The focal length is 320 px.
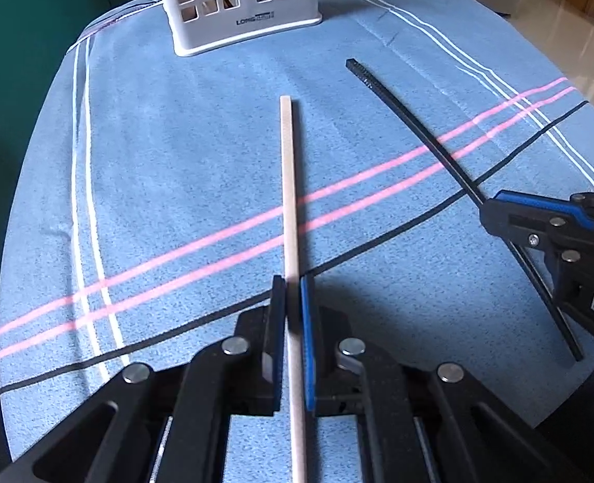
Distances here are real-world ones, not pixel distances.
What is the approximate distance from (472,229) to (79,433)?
0.17 metres

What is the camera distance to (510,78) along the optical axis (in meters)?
0.20

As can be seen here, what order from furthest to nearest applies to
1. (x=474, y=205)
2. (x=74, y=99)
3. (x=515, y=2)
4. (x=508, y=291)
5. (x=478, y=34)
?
(x=515, y=2) > (x=478, y=34) > (x=74, y=99) > (x=474, y=205) > (x=508, y=291)

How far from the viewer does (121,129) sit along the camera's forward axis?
187 mm

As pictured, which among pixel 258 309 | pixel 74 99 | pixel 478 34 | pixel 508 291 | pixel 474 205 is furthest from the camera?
pixel 478 34

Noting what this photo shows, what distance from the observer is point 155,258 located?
0.14 metres

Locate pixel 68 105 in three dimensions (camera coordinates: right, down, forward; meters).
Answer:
(-0.201, -0.112, 0.207)

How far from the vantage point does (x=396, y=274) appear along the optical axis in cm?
13.8

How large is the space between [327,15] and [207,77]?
139 millimetres

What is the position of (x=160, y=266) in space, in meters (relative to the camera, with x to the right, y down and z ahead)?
(-0.065, 0.013, 0.142)

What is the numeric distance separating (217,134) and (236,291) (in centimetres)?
9.9

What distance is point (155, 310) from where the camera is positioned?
0.13 m

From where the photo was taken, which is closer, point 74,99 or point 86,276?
point 86,276

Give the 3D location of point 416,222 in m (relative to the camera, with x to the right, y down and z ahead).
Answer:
(0.059, -0.008, 0.150)

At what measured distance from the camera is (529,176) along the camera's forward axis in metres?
0.16

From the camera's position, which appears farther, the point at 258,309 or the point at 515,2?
the point at 515,2

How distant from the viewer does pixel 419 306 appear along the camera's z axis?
0.429 ft

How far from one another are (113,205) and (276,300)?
4.60 inches

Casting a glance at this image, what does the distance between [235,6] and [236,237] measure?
0.20 m

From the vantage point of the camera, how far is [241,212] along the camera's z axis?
155mm

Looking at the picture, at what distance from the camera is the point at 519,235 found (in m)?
0.12

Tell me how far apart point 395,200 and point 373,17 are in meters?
0.21
